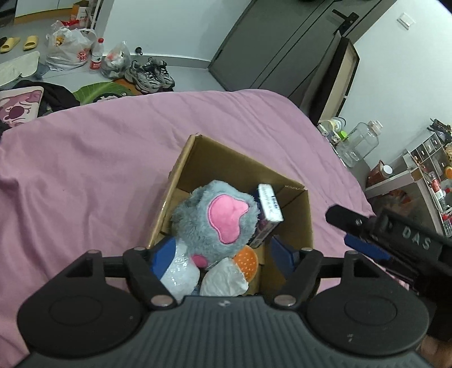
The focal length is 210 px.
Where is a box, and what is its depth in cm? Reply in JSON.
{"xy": [270, 216], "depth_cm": 20.9}
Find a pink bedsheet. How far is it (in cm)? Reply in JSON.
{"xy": [84, 174], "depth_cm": 20.6}
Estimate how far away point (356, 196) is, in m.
0.520
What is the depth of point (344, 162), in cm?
70.8
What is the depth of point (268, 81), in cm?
118.1
